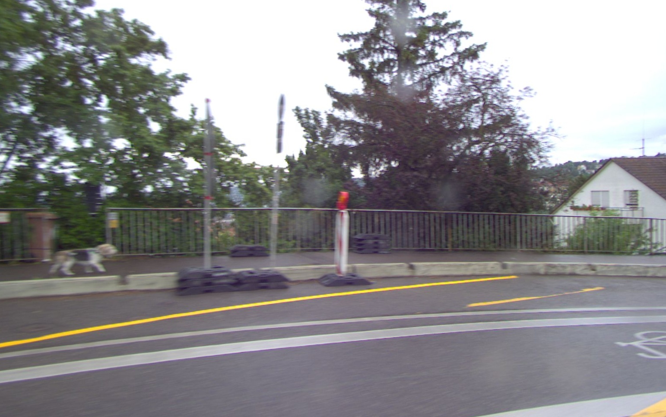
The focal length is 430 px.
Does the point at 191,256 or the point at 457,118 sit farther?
the point at 457,118

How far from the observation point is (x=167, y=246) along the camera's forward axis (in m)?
9.85

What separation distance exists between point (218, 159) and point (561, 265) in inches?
326

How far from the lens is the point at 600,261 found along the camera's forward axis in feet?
29.1

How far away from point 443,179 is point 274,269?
6.22 m

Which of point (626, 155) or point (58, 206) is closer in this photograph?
point (58, 206)

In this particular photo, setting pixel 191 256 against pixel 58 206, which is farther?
pixel 191 256

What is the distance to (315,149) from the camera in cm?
1654

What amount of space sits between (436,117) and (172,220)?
23.1ft

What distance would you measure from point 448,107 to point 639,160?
1287 inches

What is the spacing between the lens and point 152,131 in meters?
10.0

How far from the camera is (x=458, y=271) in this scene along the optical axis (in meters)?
8.09

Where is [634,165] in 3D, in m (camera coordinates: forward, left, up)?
(34.09, -23.52, 3.21)

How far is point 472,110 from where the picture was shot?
1275 centimetres

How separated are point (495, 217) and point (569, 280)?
559 centimetres

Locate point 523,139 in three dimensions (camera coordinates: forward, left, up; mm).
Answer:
(11421, -5019, 1759)

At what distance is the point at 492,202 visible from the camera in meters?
11.8

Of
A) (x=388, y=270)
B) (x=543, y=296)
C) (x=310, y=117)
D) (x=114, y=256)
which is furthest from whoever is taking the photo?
(x=310, y=117)

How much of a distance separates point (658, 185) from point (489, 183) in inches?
1114

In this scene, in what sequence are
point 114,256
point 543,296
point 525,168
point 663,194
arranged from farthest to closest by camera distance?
point 663,194 → point 525,168 → point 114,256 → point 543,296

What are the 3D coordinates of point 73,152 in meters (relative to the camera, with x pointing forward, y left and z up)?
(8.90, 5.55, 1.14)

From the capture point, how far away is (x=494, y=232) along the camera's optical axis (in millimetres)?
12067

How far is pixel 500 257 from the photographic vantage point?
9.61 metres
